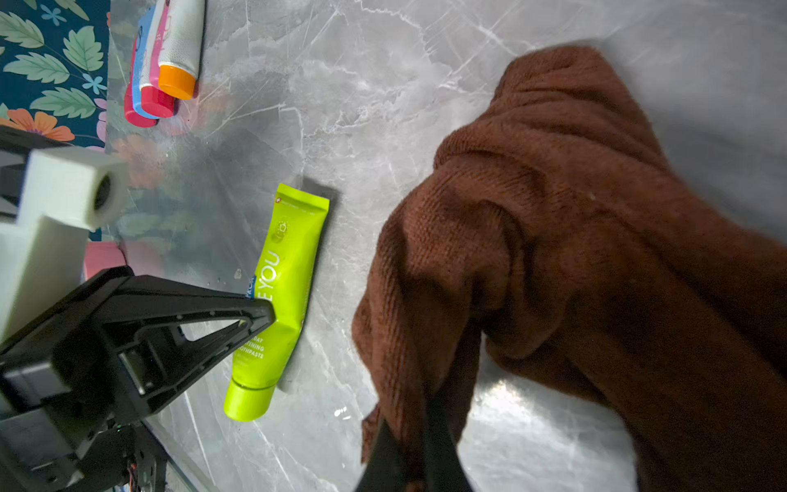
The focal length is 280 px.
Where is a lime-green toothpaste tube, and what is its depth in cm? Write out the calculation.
Location: (283, 274)
Opposite edges: (249, 421), (302, 191)
Size in the image = √((302 − 249)² + (421 − 191)²) = 236 px
Real size ≈ 15.1 cm
Distance from the camera = focal length × real size / size in the image = 280 × 15.1 / 236 = 17.9 cm
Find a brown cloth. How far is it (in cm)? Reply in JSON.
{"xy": [553, 244], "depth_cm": 9.7}
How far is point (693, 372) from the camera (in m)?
0.08
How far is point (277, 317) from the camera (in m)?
0.18
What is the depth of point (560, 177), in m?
0.09
